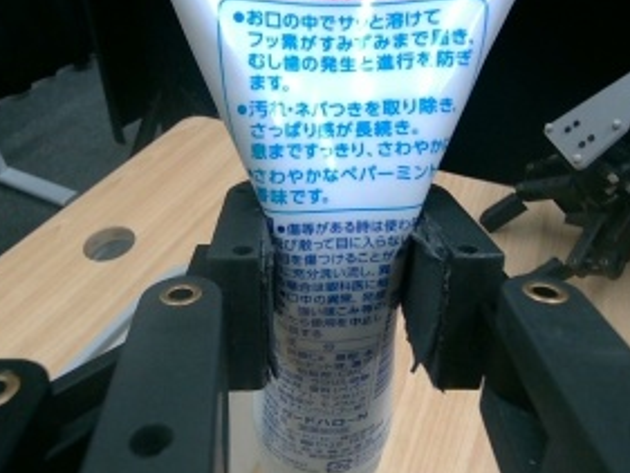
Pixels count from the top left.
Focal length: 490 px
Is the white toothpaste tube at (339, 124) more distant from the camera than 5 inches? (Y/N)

N

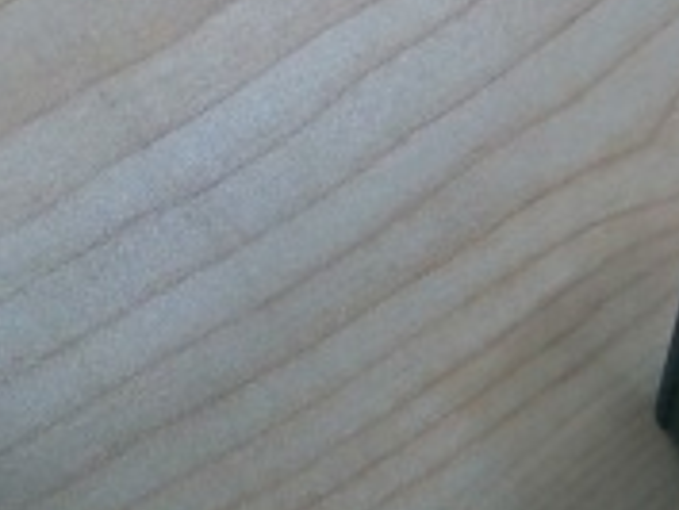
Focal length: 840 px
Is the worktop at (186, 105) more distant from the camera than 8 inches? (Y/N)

N

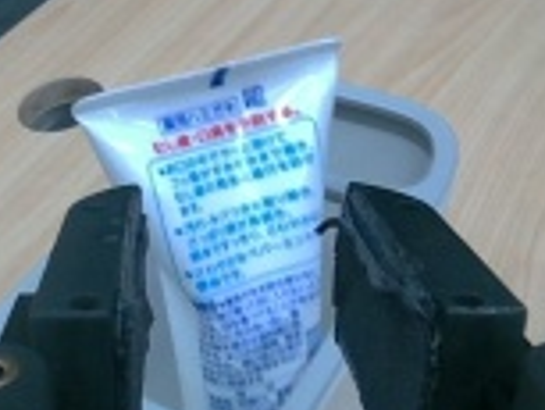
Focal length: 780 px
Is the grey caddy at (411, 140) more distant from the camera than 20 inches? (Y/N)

N

